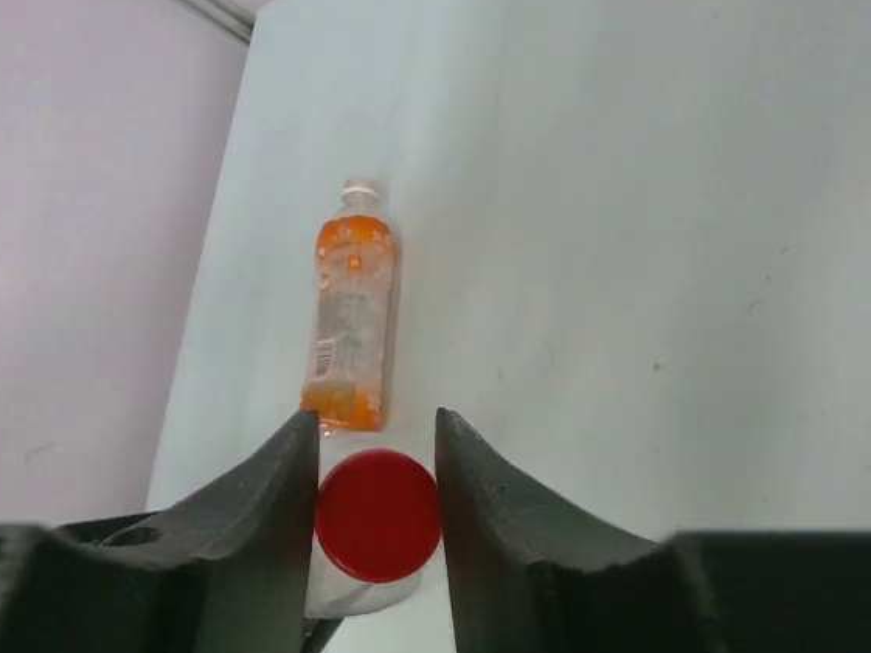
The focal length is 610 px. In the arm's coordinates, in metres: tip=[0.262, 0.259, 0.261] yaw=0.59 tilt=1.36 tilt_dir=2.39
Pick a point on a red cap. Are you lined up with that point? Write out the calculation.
Red cap: at (379, 531)
Going straight down, the gripper lands at: (720, 509)
Gap right in the picture ≈ -0.001 m
Gap up in the picture ≈ -0.025 m
Picture right, in the arm's axes = (cos(yaw), sin(yaw)) = (cos(0.59), sin(0.59)) = (0.831, 0.556)
Picture up, in the arm's axes = (-sin(yaw), cos(yaw)) = (-0.556, 0.831)
Move = gap right × picture right + gap up × picture up = -0.001 × (0.831, 0.556) + (-0.025) × (-0.556, 0.831) = (0.013, -0.021) m
Target = tip + move = (0.262, 0.259) + (0.013, -0.021) = (0.275, 0.238) m
Distance to move = √(0.013² + (-0.021)²) = 0.025 m
Lined up (within 0.02 m)? 0.025 ≥ 0.02, so no
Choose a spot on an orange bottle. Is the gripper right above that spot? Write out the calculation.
Orange bottle: at (354, 245)
Going straight down, the gripper lands at: (720, 509)
Gap right in the picture ≈ -0.202 m
Gap up in the picture ≈ 0.214 m
Picture right, in the arm's axes = (cos(yaw), sin(yaw)) = (cos(0.59), sin(0.59)) = (0.831, 0.556)
Picture up, in the arm's axes = (-sin(yaw), cos(yaw)) = (-0.556, 0.831)
Move = gap right × picture right + gap up × picture up = -0.202 × (0.831, 0.556) + 0.214 × (-0.556, 0.831) = (-0.287, 0.066) m
Target = tip + move = (0.262, 0.259) + (-0.287, 0.066) = (-0.025, 0.325) m
Distance to move = √((-0.287)² + 0.066²) = 0.294 m
Lined up (within 0.02 m)? 0.294 ≥ 0.02, so no
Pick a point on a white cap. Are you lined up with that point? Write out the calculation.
White cap: at (362, 183)
Going straight down, the gripper lands at: (720, 509)
Gap right in the picture ≈ -0.206 m
Gap up in the picture ≈ 0.280 m
Picture right, in the arm's axes = (cos(yaw), sin(yaw)) = (cos(0.59), sin(0.59)) = (0.831, 0.556)
Picture up, in the arm's axes = (-sin(yaw), cos(yaw)) = (-0.556, 0.831)
Move = gap right × picture right + gap up × picture up = -0.206 × (0.831, 0.556) + 0.280 × (-0.556, 0.831) = (-0.327, 0.118) m
Target = tip + move = (0.262, 0.259) + (-0.327, 0.118) = (-0.065, 0.377) m
Distance to move = √((-0.327)² + 0.118²) = 0.348 m
Lined up (within 0.02 m)? 0.348 ≥ 0.02, so no
